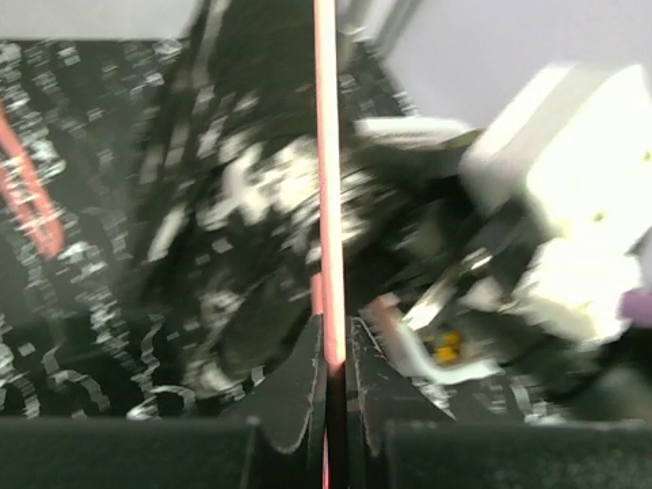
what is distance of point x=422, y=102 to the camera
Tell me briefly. About 93.4 centimetres from the camera.
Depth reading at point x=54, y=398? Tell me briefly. Roughly 48.9 centimetres from the viewpoint.
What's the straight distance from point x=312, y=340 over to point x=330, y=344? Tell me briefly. They're about 1.1 centimetres apart.
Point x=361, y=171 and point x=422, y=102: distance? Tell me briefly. Straight line: 76.2 centimetres.
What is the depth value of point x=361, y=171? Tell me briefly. It's roughly 22.1 centimetres from the lens.
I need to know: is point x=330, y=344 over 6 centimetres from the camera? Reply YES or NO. YES
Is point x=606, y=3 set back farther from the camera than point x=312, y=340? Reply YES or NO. YES
